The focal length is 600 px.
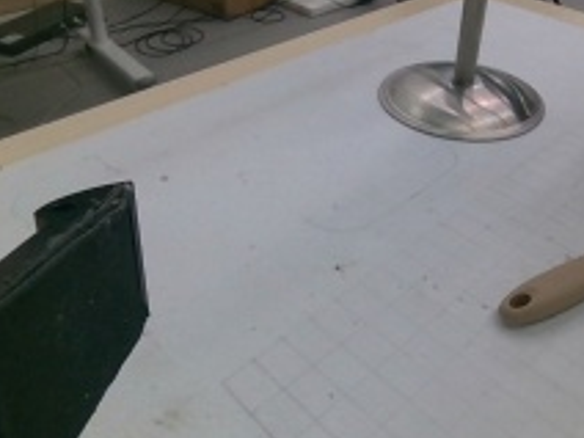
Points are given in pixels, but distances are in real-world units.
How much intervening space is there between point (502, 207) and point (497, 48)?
286mm

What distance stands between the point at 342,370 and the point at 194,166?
21.1 centimetres

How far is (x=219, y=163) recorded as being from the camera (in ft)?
1.507

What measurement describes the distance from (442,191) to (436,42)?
0.891 ft

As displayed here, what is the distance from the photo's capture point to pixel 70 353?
7.5cm

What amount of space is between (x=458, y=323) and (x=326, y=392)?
85mm

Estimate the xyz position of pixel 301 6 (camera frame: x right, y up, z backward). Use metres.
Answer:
(0.041, 0.843, -2.333)

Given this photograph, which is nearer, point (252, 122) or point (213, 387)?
point (213, 387)

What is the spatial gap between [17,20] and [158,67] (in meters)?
0.619

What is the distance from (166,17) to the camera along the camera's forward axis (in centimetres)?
232.9

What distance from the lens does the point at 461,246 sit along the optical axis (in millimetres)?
377

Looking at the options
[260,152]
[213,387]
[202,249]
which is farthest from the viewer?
[260,152]

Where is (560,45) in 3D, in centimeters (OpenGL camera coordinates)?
(29.7, 19.1, -62.2)

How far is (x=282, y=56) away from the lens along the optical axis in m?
0.607

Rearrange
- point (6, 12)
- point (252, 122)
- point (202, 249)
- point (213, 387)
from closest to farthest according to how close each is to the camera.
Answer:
point (213, 387) → point (202, 249) → point (252, 122) → point (6, 12)

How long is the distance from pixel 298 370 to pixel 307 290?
0.181 ft

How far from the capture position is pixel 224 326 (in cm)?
33.6

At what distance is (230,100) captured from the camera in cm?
53.6

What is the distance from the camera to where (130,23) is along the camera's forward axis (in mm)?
2280

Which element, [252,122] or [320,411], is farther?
[252,122]

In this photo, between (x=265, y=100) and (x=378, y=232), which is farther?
(x=265, y=100)

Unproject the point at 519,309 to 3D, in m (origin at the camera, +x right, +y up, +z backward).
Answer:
(0.124, -0.050, -0.318)

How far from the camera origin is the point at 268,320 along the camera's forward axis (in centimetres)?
33.8
